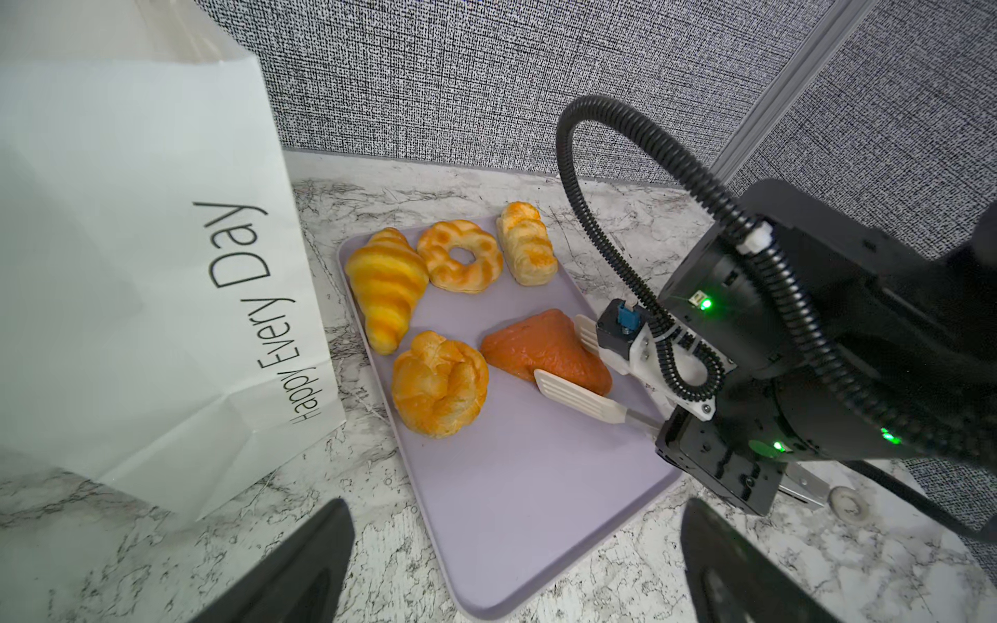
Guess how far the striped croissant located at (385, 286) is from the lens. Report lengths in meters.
approximately 0.342 m
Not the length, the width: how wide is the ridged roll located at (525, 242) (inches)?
approximately 2.4 in
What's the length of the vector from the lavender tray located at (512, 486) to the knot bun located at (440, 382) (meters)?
approximately 0.111 m
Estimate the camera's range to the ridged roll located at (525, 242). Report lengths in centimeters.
approximately 43.0 cm
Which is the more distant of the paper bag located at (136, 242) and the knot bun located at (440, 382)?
the knot bun
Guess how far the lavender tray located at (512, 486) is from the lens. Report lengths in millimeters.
approximately 315 mm
